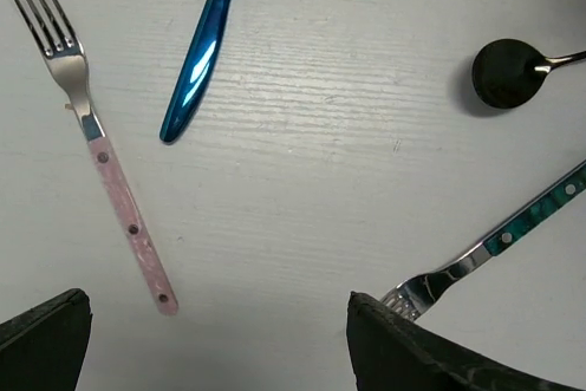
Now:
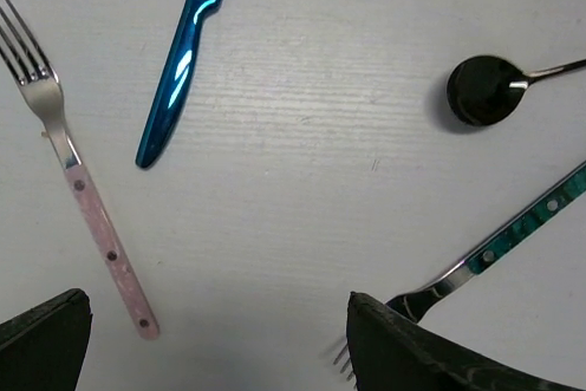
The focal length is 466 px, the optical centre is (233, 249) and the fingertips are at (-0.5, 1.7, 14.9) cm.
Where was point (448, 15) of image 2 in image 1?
[473, 0]
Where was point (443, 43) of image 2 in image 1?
[467, 26]
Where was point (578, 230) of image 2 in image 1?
out of view
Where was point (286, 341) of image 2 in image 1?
[302, 321]
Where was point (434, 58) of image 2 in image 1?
[458, 41]
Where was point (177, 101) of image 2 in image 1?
[203, 76]
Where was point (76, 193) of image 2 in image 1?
[99, 165]
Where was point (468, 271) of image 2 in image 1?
[486, 252]
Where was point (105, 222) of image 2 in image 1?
[127, 195]
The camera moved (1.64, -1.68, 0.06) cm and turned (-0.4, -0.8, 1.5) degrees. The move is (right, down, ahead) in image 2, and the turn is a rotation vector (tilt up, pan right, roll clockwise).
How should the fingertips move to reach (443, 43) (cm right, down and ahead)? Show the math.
In image 1: (467, 26)
Lens distortion: small
With the camera's turn undone = (467, 26) rotated by (0.4, 0.8, -1.5) degrees = (470, 14)
Parallax in y = 14 - 43 = -29 px
Pixels from centre = 14 - 249 = -235 px
Depth = (focal length * move down - pixels from centre * move ahead) / parallax = (466 * (-1.68) - (-235) * 0.06) / (-29) = (-782.88 - (-14.1)) / (-29) = -768.78 / (-29) = 26.5 cm
Right of the camera ≈ 12.1 cm
Down from the camera ≈ -11.9 cm
Offset = (right, down, depth) - fingertips = (12.1, -11.9, 26.5) - (-0.5, 1.7, 14.9) = (12.6, -13.6, 11.6) cm
Would the fingertips close on that exact spot? no
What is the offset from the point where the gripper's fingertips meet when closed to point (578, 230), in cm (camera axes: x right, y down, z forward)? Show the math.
In image 1: out of view, so can't triangulate
Estimated depth ≈ 27.6 cm
Right of the camera ≈ 20.8 cm
Down from the camera ≈ -1.1 cm
Offset = (right, down, depth) - fingertips = (20.8, -1.1, 27.6) - (-0.5, 1.7, 14.9) = (21.3, -2.8, 12.7) cm
Would the fingertips close on that exact spot? no
